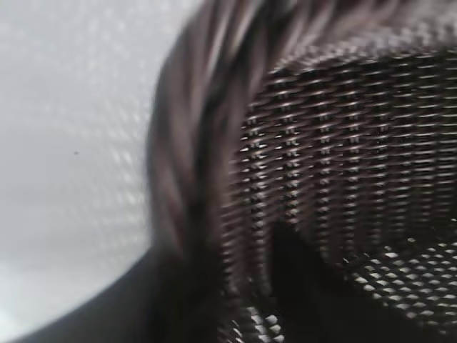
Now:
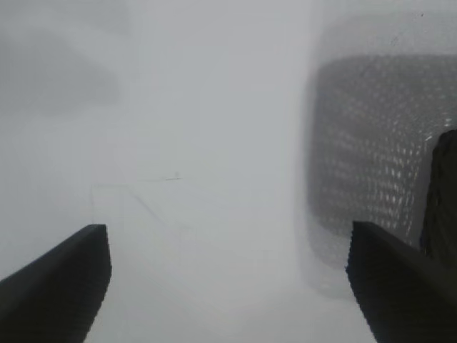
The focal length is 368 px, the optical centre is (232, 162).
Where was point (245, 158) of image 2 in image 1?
out of view
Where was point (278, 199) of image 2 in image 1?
out of view
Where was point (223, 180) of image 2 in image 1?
out of view
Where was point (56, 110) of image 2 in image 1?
out of view
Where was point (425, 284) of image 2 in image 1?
on the gripper
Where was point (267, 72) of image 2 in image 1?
out of view
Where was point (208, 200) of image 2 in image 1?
out of view
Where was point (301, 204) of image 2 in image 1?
out of view
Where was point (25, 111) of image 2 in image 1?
out of view
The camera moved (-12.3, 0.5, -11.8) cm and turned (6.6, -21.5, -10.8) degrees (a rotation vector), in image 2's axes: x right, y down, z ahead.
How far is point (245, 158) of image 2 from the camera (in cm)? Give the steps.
Same point in image 1: out of view, so can't triangulate
Depth by eye ≈ 30.7 cm
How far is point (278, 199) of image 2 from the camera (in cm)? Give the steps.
Same point in image 1: out of view, so can't triangulate
Depth by eye ≈ 31.5 cm
